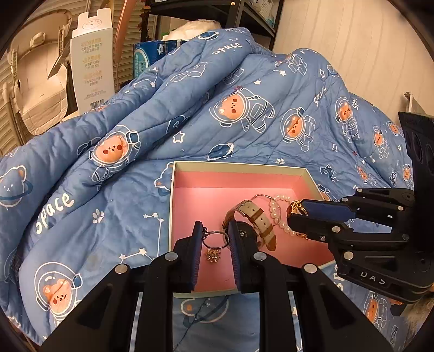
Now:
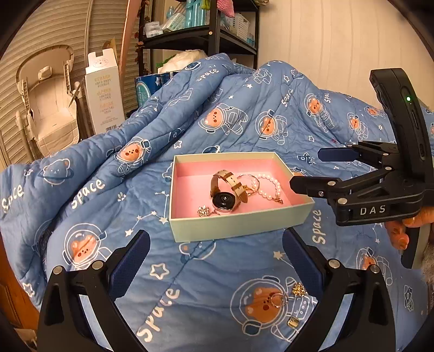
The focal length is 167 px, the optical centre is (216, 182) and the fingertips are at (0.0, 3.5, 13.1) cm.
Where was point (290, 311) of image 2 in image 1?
out of view
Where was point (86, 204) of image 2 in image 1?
[52, 229]
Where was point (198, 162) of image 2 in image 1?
[207, 172]
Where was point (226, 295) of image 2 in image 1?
out of view
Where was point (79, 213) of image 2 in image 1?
[44, 246]
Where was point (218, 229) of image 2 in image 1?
[232, 288]
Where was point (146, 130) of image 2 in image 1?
[136, 116]
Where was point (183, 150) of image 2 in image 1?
[185, 147]
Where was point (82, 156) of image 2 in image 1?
[42, 158]
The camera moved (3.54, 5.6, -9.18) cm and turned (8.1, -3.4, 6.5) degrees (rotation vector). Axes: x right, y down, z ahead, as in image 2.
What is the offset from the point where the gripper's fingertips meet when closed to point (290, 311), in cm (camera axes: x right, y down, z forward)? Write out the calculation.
In image 1: out of view, so can't triangulate
Depth by eye: about 13.1 cm
Right of the camera: about 8.3 cm
Down from the camera: about 14.6 cm
Offset = (right, down, depth) - fingertips = (8.3, 14.6, 13.1) - (0.0, 3.5, 13.1) = (8.3, 11.1, 0.0) cm
Between the fingers? no
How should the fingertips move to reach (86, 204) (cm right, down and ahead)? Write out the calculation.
In image 1: (52, 229)
Lens distortion: too large to triangulate
Depth by eye: about 20.3 cm
Right of the camera: about -20.8 cm
Down from the camera: about 3.5 cm
Offset = (right, down, depth) - fingertips = (-20.8, 3.5, 20.3) - (0.0, 3.5, 13.1) = (-20.8, 0.0, 7.2) cm
Between the fingers? no
